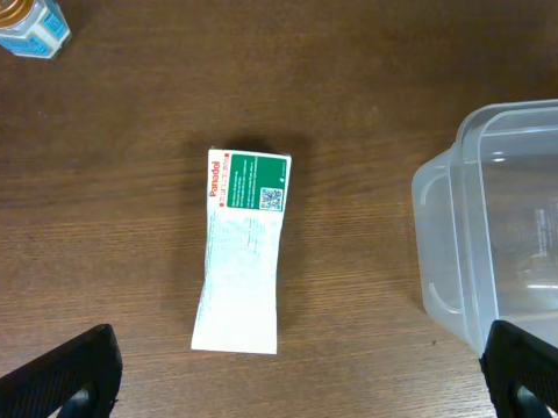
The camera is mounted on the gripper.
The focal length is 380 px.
Query: In which lateral direction, left or right, does the container near <545, 195> sit relative to the gripper?
Result: right
Query: fingertips—the green label distance, in millimeters? Number only.
Result: 150
Query: Across and up/down, how far is the bottle from where the TCP is pointing, in millimeters?
Result: left by 164; up by 74
Query: How far ahead of the fingertips, along the gripper's axis, is the bottle, in millimeters? Number only.
Result: 172
